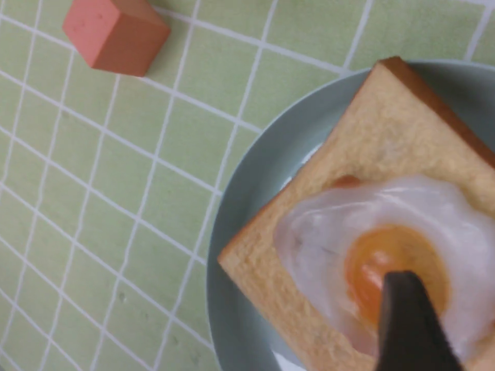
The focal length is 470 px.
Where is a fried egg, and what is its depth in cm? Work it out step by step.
Location: (364, 231)
Edge pixels: (326, 190), (481, 339)
Apparent span = √((481 - 326)² + (339 - 190)²) = 215 px
Physical span ≈ 7.2 cm
Depth = focal length × physical span / apparent span = 470 × 7.2 / 215 = 15.7 cm
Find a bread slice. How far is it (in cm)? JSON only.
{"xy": [399, 135], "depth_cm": 16.6}
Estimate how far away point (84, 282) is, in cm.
31.5
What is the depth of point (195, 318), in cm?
26.5
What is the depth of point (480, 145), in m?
0.164
